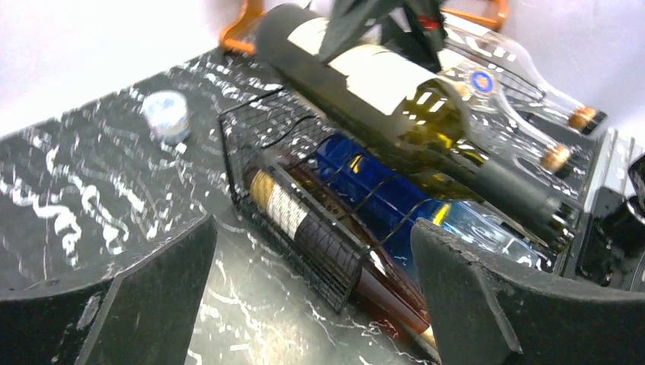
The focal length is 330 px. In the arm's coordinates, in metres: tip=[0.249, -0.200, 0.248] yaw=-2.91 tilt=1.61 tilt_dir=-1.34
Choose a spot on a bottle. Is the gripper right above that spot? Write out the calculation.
Bottle: pixel (390, 104)
Going straight down, the gripper lands at: (292, 361)
Error right in the image ≈ 0.051 m
Error up in the image ≈ 0.099 m
Image right, in the arm's axes = (cos(yaw), sin(yaw)) = (cos(-2.91), sin(-2.91)) = (-0.973, -0.230)
Image up, in the arm's axes = (-sin(yaw), cos(yaw)) = (0.230, -0.973)
Move = error right * image right + error up * image up = 0.051 * (-0.973, -0.230) + 0.099 * (0.230, -0.973) = (-0.027, -0.108) m
New position = tip + move = (0.249, -0.200) + (-0.027, -0.108) = (0.222, -0.308) m
Distance to move = sqrt((-0.027)^2 + (-0.108)^2) = 0.111 m
Lined up (within 0.02 m)? 0.111 >= 0.02, so no
